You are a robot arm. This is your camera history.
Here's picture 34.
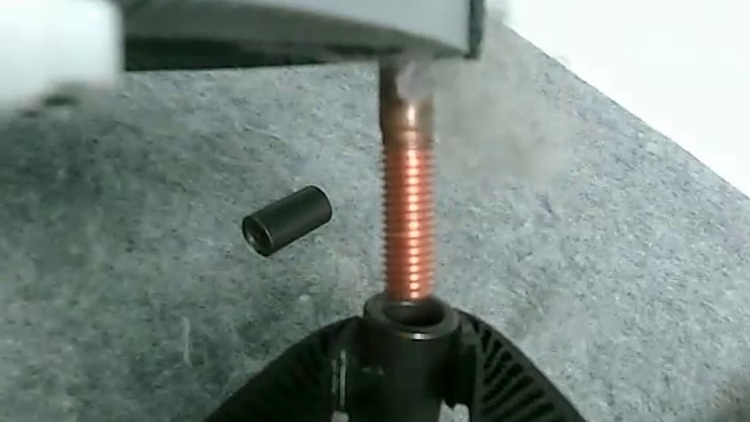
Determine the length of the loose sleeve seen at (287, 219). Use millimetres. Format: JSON {"estimate_mm": 37}
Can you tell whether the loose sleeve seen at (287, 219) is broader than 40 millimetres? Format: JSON {"estimate": false}
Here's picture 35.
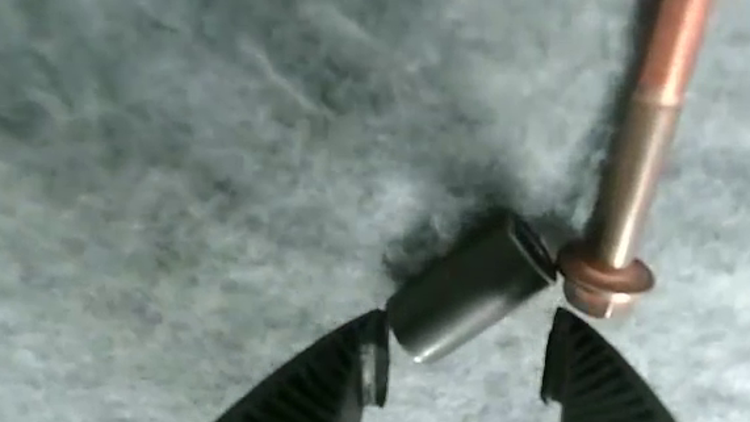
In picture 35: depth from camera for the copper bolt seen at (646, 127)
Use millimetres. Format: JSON {"estimate_mm": 110}
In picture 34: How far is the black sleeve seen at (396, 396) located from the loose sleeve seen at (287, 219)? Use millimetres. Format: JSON {"estimate_mm": 137}
